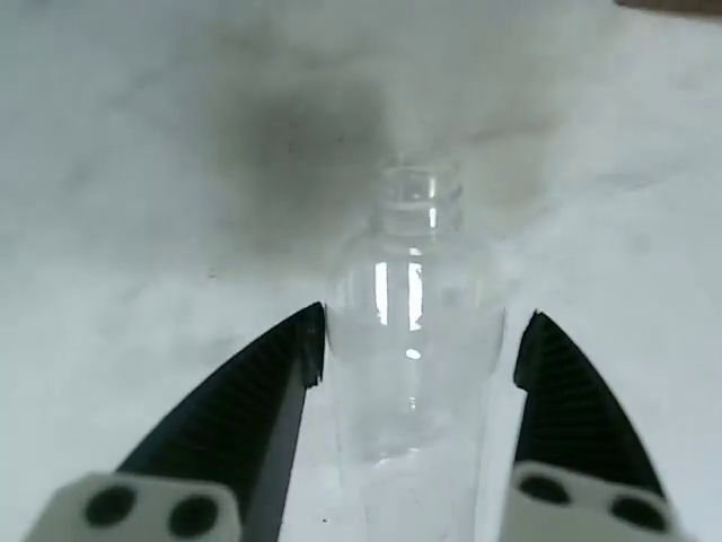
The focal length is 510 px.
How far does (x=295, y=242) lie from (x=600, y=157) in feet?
0.332

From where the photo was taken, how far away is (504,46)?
0.462ft

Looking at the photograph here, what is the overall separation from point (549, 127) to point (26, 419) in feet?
0.623

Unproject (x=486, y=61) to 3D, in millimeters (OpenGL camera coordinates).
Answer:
(32, 58, -141)

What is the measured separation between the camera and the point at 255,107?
13.4 cm

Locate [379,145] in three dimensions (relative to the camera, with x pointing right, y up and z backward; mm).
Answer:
(2, 36, -147)

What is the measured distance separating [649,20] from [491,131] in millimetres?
55

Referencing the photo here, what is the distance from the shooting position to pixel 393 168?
0.494 ft

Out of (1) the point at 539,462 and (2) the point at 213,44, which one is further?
(2) the point at 213,44

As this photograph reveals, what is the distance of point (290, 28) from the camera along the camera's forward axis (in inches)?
4.96

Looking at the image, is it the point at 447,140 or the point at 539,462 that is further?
the point at 447,140

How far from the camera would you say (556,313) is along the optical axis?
0.186 metres

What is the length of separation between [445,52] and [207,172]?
73mm

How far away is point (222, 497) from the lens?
0.074m

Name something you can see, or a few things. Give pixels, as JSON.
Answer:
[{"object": "uncapped clear bottle", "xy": [413, 255]}]

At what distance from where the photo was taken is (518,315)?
0.180 meters

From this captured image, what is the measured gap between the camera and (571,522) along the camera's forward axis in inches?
2.81
